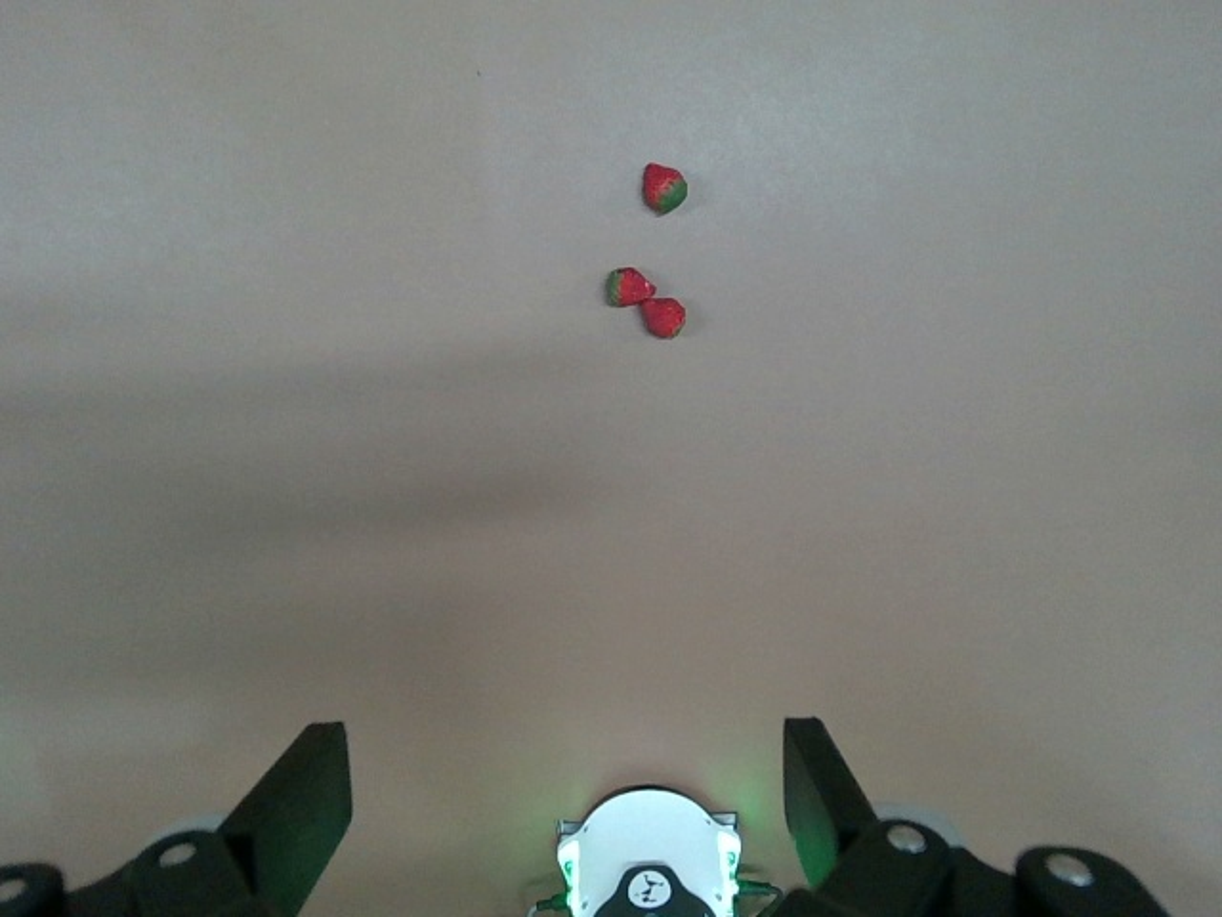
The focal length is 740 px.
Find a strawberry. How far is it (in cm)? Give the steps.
Pixel: (631, 287)
Edges: (606, 286), (653, 286)
Size in the image = 653 - 606 = 47 px
Physical size ≈ 3.8 cm
Distance from the camera = focal length * physical size / size in the image = 740 * 3.8 / 47 = 59.8 cm
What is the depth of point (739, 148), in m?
0.574
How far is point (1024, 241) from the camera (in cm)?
59.3
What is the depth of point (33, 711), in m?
0.733
